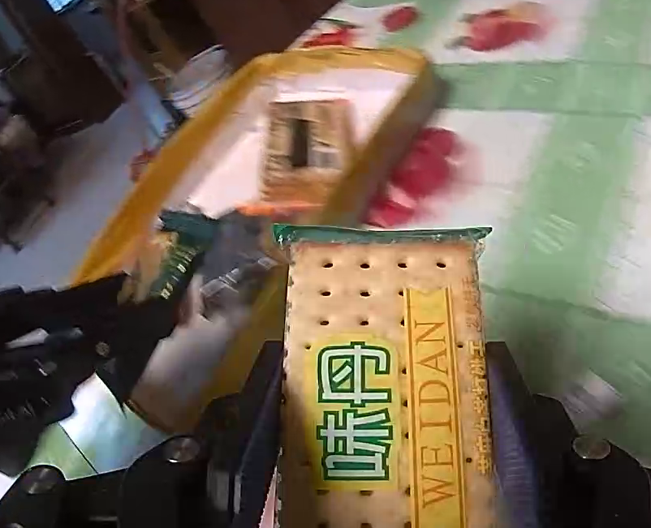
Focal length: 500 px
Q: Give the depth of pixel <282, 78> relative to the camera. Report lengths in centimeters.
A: Maybe 42.4 centimeters.
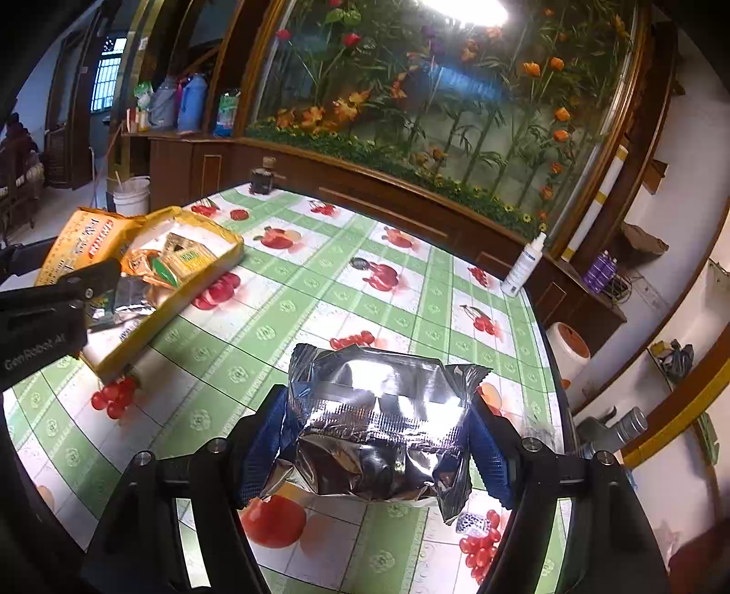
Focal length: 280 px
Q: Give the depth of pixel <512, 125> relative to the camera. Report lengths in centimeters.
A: Maybe 98.4 centimeters.
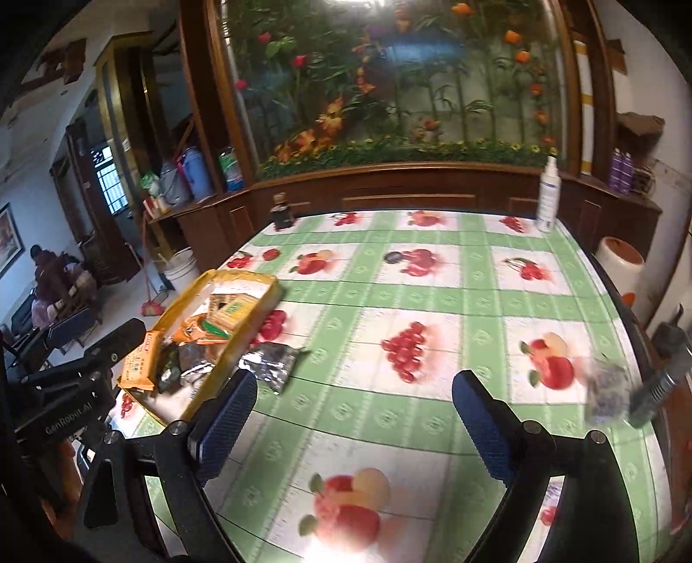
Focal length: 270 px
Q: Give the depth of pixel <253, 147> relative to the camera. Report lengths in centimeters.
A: Maybe 130.9 centimeters.
